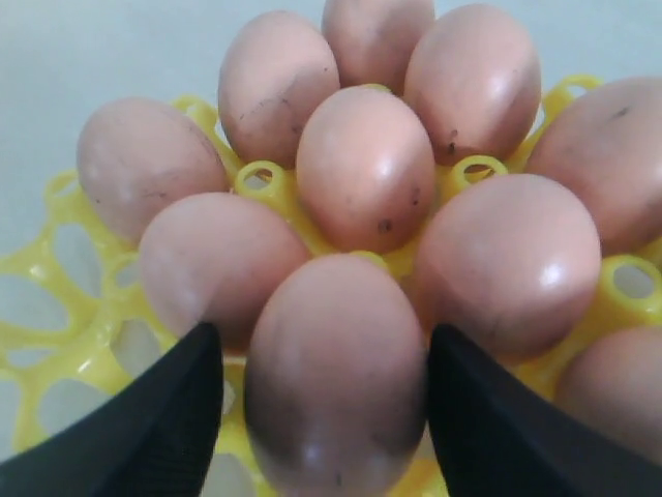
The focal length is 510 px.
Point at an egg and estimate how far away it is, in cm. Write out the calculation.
Pixel: (337, 399)
Edges: (245, 375), (425, 375)
Span in pixels = 425 - 245 = 180 px
True span ~ 3.6 cm
Distance = focal length * true span / span in pixels = 510 * 3.6 / 180 = 10.2 cm
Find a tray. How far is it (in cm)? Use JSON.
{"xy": [62, 259], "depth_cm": 20.6}
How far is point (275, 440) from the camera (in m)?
0.097
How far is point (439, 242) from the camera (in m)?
0.121
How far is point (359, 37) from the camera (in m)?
0.175
